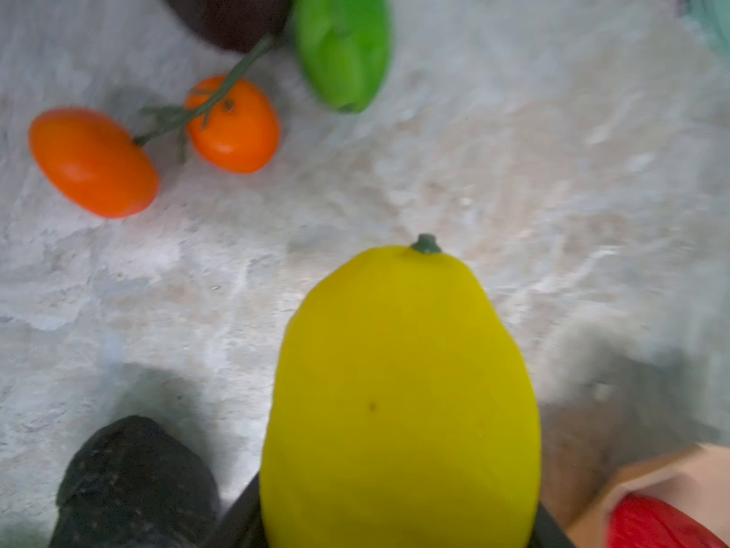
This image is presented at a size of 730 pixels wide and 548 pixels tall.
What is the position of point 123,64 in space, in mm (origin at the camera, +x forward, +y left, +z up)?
(163, 120, 97)

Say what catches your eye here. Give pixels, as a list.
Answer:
- lemon [400, 404]

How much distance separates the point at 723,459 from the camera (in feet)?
0.633

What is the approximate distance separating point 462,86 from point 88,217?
0.746ft

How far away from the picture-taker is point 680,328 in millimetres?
262

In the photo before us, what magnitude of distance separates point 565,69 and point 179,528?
348 mm

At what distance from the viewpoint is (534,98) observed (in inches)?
8.71

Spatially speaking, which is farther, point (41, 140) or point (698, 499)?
point (698, 499)

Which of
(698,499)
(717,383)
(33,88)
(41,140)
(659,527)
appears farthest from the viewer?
(717,383)

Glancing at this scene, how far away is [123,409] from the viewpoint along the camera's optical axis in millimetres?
165

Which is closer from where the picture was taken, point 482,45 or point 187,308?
point 187,308

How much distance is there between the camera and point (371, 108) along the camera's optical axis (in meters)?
0.193

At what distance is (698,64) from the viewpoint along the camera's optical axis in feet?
0.858

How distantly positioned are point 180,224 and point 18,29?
0.103 meters

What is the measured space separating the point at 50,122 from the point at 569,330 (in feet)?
1.031

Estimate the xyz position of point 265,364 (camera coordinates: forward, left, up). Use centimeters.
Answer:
(18.1, 5.7, -4.9)

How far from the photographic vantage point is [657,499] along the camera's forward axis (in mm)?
221

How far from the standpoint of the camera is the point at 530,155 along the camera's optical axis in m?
0.221
